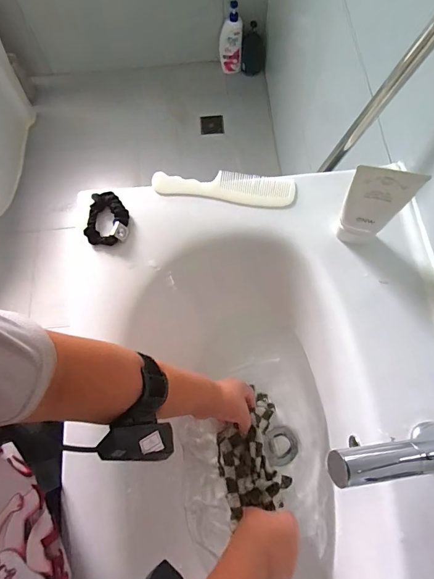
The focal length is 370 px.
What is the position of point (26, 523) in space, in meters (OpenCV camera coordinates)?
(-0.141, 0.173, 0.274)

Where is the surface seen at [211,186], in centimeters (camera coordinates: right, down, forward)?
(-0.9, -15.9, 56.1)

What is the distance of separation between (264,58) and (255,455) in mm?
1728

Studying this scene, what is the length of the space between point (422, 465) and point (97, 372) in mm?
300

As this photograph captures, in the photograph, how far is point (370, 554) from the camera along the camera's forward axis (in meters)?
0.472

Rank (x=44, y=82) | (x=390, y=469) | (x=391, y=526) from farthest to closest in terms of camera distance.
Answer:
(x=44, y=82), (x=391, y=526), (x=390, y=469)

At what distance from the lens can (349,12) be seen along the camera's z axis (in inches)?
54.18

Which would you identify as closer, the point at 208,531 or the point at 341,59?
the point at 208,531

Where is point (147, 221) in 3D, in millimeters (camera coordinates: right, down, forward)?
(-104, -102, 551)

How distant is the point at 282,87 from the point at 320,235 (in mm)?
1426

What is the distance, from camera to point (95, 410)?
0.344 m

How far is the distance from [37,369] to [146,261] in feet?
0.917

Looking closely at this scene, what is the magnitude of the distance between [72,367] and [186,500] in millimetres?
324

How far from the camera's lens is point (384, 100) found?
466mm

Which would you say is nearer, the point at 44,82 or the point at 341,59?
the point at 341,59

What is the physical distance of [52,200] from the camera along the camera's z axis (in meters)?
1.679

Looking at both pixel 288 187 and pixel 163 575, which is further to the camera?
pixel 288 187

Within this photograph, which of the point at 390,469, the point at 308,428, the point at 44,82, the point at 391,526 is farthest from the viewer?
the point at 44,82

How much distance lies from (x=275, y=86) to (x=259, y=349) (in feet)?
4.921

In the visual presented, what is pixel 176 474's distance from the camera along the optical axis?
534 millimetres

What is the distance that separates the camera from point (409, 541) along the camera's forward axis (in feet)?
1.493

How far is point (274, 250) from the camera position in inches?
21.66

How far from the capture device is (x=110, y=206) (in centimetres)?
54.0
